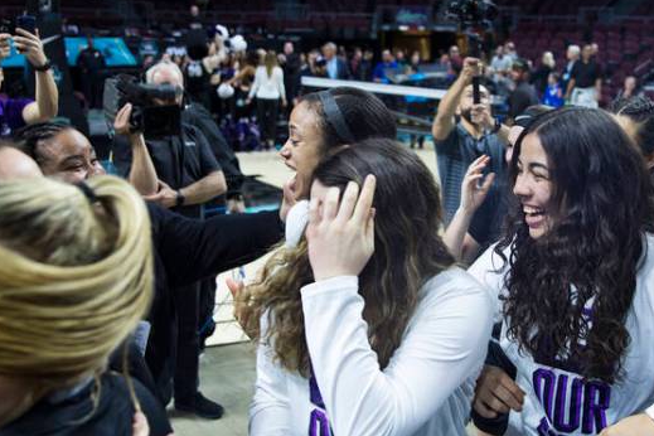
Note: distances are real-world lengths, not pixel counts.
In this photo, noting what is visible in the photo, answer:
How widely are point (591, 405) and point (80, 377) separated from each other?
1.15 meters

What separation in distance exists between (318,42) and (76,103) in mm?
15763

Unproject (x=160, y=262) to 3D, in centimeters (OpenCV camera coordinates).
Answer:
(-47, 13, 229)

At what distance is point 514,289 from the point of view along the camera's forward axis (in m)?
1.83

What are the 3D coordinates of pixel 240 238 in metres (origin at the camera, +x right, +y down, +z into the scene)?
(-0.24, 0.06, 2.23)

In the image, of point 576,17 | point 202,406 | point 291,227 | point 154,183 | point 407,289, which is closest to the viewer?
point 407,289

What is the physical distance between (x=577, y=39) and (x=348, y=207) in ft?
59.8

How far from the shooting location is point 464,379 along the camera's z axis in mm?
1504

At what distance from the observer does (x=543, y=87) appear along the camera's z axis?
43.5 ft

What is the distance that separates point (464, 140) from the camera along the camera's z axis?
4.31 metres

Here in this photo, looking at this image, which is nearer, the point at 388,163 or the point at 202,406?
the point at 388,163

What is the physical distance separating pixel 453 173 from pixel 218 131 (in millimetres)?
1321

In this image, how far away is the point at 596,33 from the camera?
17.8m

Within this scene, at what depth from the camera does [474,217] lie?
370cm

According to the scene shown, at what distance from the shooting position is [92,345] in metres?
1.02

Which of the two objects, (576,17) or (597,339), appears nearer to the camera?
(597,339)

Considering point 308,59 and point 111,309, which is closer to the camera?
point 111,309

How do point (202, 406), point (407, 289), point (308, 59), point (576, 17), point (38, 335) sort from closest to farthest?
1. point (38, 335)
2. point (407, 289)
3. point (202, 406)
4. point (308, 59)
5. point (576, 17)

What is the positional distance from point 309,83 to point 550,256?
412 inches

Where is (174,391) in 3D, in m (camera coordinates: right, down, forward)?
(-0.76, 0.87, 4.03)

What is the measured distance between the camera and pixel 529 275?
5.91ft

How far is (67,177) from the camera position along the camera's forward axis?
2.29m

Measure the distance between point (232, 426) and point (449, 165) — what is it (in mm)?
1822
